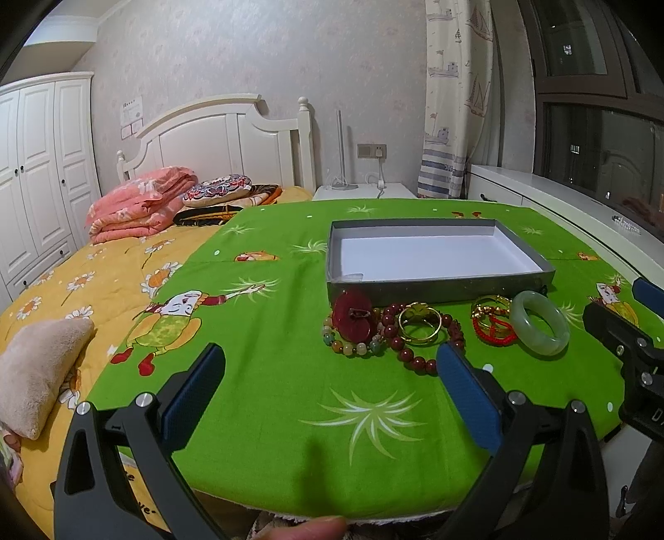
Could you estimate the x, y, z coordinates of the dark red disc pendant relative to the camera? I'd like them in cm, and the axes are x forward, y right, z up. -> (21.7, 1.9, -4.0)
